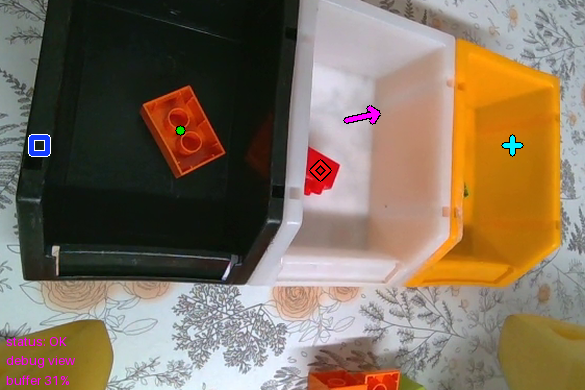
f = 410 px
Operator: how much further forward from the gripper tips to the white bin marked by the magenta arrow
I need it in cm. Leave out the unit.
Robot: 26.4
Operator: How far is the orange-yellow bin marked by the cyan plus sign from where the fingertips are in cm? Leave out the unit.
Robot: 33.0
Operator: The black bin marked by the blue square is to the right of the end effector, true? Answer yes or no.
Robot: no
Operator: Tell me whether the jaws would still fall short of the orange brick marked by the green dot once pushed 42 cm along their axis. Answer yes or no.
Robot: no
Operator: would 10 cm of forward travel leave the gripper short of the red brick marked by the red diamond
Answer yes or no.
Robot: yes
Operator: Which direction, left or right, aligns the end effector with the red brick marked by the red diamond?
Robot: right
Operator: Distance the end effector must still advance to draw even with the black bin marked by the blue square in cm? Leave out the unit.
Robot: 9.1
